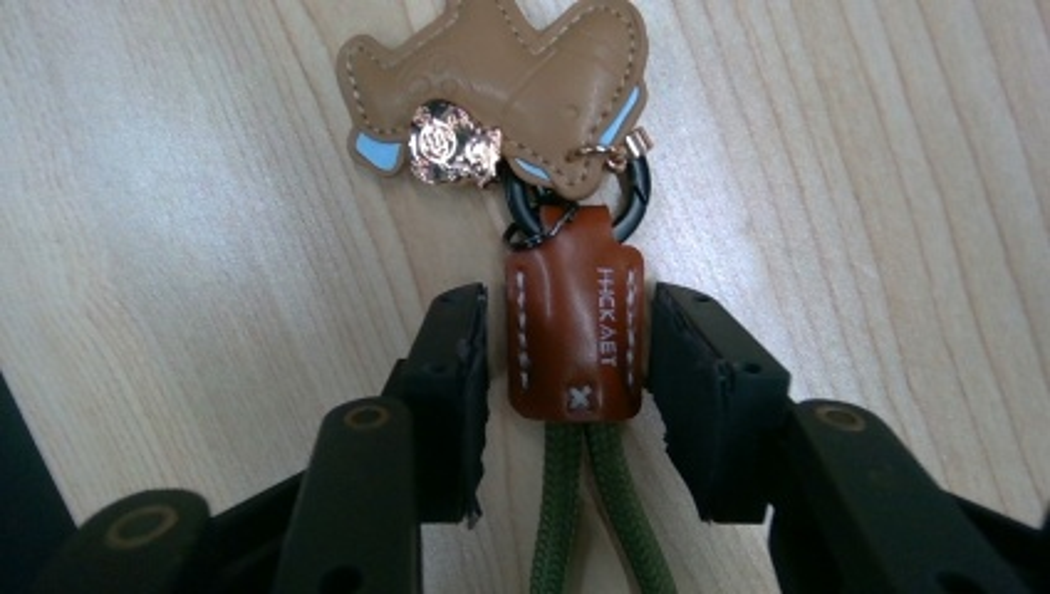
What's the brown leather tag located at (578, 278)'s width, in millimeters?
23 millimeters.

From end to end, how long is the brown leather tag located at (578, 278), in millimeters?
36 millimeters.

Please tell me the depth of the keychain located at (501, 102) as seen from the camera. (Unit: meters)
0.094 meters.

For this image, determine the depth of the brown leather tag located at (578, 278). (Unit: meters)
0.097 meters.

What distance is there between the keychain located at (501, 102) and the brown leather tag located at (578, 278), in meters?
0.034 meters.

